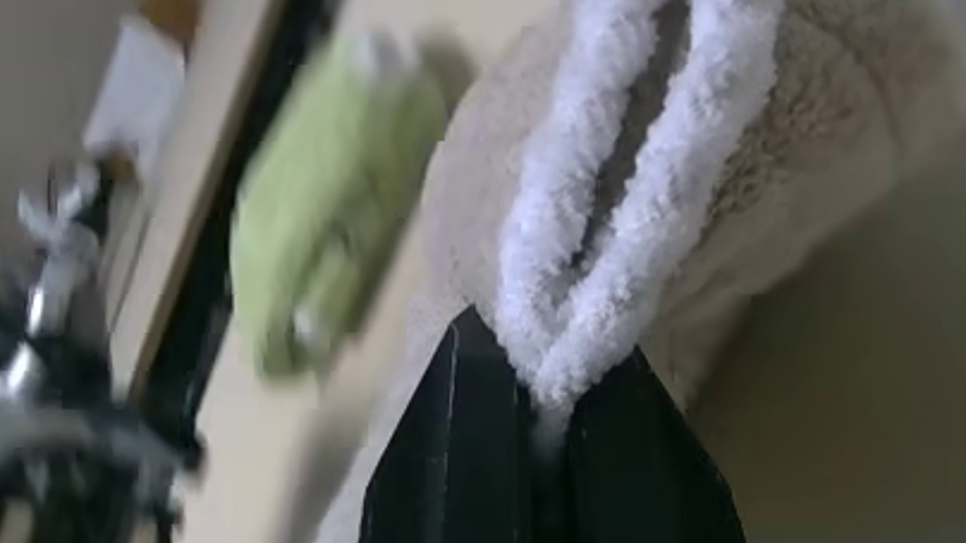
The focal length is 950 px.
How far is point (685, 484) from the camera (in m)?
0.087
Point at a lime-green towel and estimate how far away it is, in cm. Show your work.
Location: (335, 178)
Opposite edges: (254, 360), (396, 41)
Size in the image = √((396 − 254)² + (360 − 41)²) = 349 px
Actual size ≈ 16.4 cm
Distance = focal length × actual size ÷ size in the image = 950 × 16.4 ÷ 349 = 44.6 cm
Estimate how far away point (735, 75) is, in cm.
9.5
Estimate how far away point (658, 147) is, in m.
0.097
